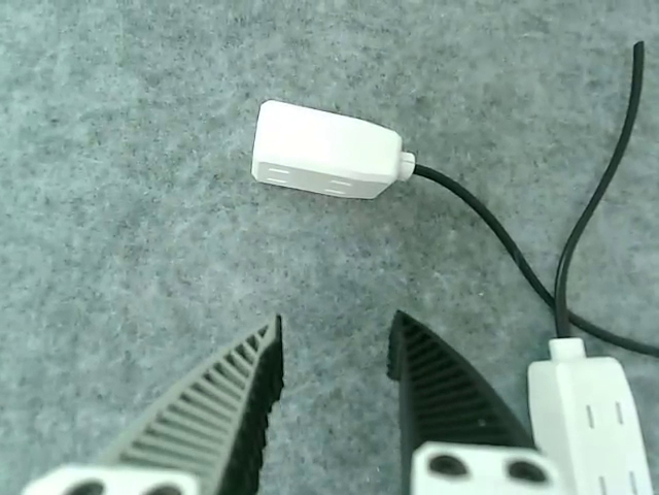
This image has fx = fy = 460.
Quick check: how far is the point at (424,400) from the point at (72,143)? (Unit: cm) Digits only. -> 15.6
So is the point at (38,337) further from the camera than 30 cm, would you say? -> No.
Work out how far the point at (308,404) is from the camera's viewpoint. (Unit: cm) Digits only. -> 16.5
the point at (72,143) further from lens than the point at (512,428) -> Yes.
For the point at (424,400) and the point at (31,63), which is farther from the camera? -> point at (31,63)
